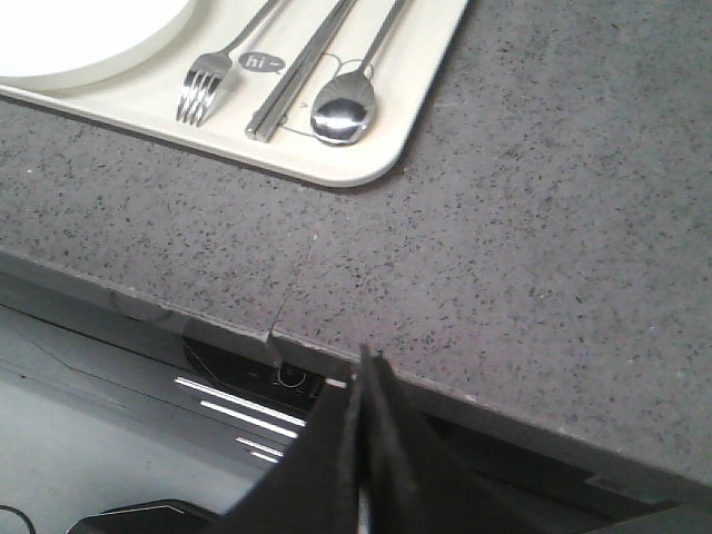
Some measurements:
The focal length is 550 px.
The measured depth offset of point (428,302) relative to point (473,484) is 19.4cm.
